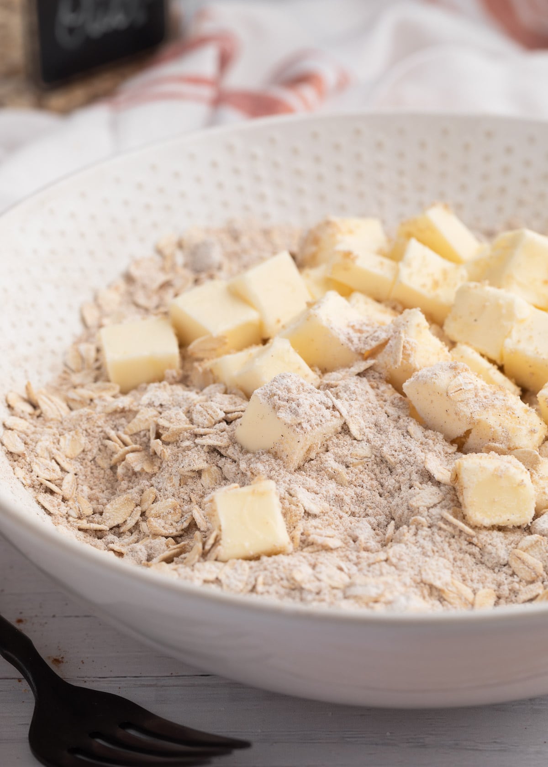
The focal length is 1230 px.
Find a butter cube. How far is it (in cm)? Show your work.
Location: (472, 409)
Endpoints: (408, 380), (543, 438)
Apparent span = sqrt((543 - 408)^2 + (438 - 380)^2) = 147 px
Real span ≈ 3.1 cm
Distance from the camera = focal length * real span / apparent span = 1230 * 3.1 / 147 = 25.9 cm
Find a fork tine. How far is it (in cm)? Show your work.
Location: (156, 745)
Endpoints: (90, 735), (229, 752)
Apparent span = sqrt((229 - 90)^2 + (752 - 735)^2) = 140 px
Real span ≈ 2.6 cm
Distance from the camera = focal length * real span / apparent span = 1230 * 2.6 / 140 = 22.8 cm
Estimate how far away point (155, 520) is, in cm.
25.6
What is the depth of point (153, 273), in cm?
33.6
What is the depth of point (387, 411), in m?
0.27
